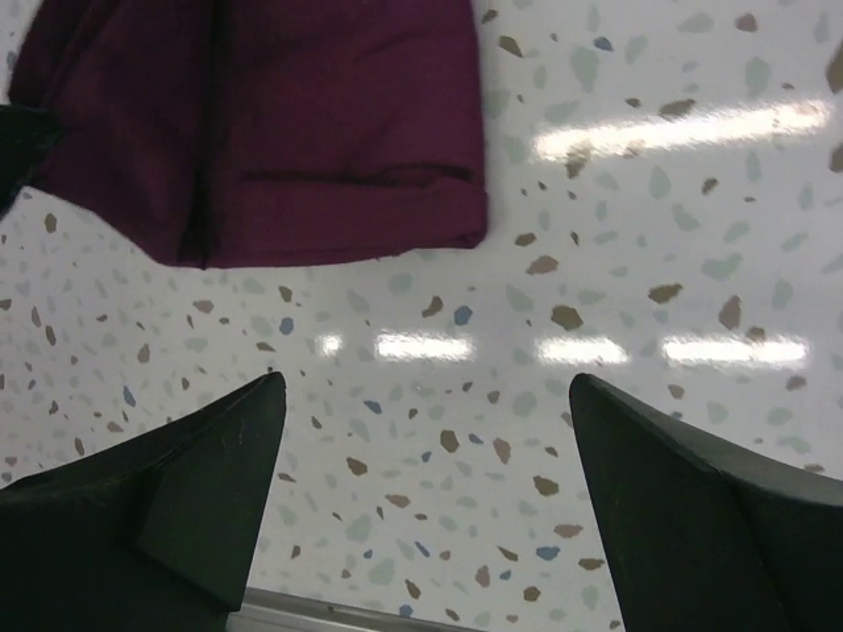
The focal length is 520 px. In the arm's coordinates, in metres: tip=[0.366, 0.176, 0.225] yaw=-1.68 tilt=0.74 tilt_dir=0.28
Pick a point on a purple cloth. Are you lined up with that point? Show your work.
Purple cloth: pixel (306, 125)
Going straight down, the gripper lands at: (533, 290)
Offset right in the picture ≈ -0.152 m
Offset up in the picture ≈ 0.107 m
Picture right, in the arm's axes = (cos(yaw), sin(yaw)) = (cos(-1.68), sin(-1.68)) = (-0.109, -0.994)
Picture up, in the arm's axes = (-sin(yaw), cos(yaw)) = (0.994, -0.109)
Move = offset right * picture right + offset up * picture up = -0.152 * (-0.109, -0.994) + 0.107 * (0.994, -0.109) = (0.123, 0.139) m
Goal = tip + move = (0.366, 0.176) + (0.123, 0.139) = (0.489, 0.315) m
Length of the move = sqrt(0.123^2 + 0.139^2) = 0.186 m
Lined up (within 0.02 m)? 0.186 >= 0.02, so no
